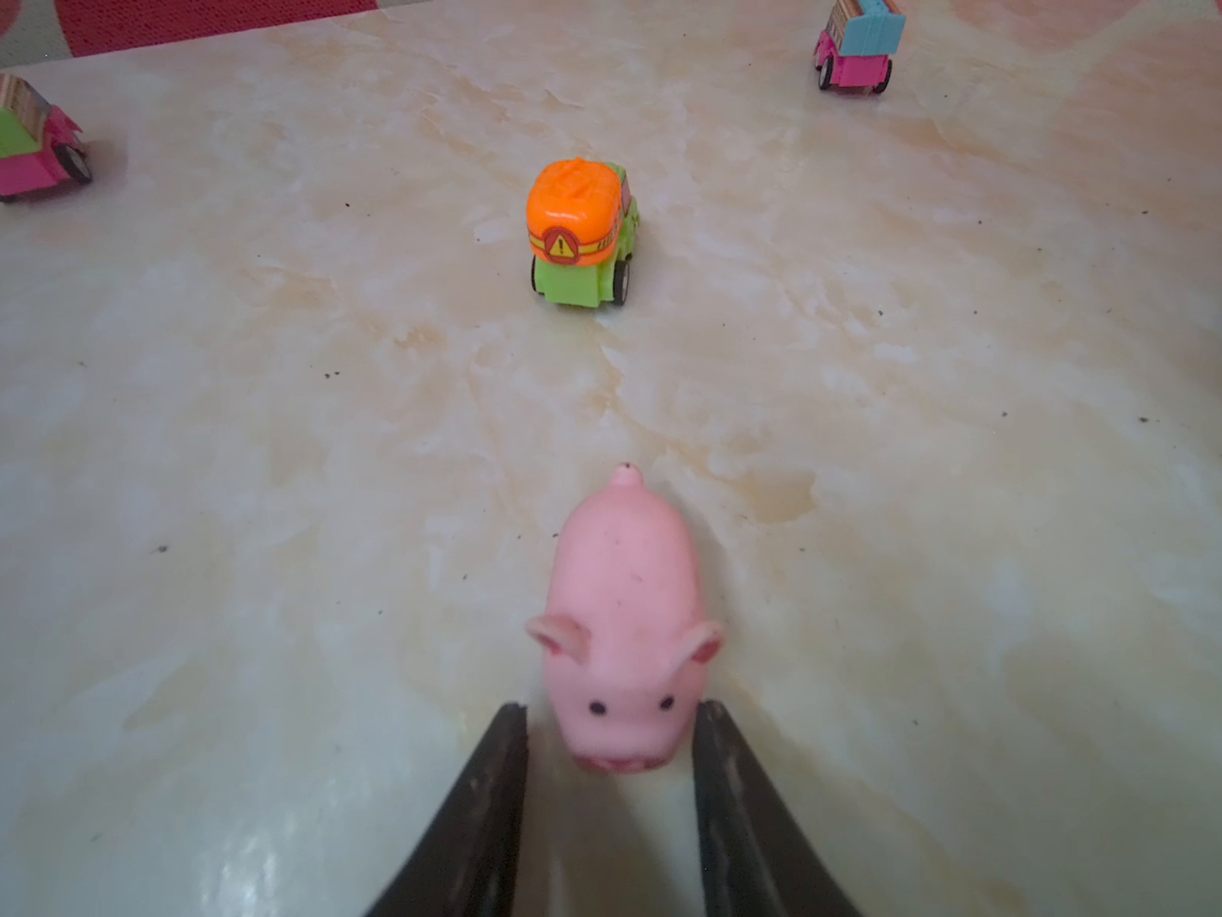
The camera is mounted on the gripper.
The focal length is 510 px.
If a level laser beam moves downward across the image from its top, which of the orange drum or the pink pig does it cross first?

The orange drum

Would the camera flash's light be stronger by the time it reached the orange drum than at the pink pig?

No

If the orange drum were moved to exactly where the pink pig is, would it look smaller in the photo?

No

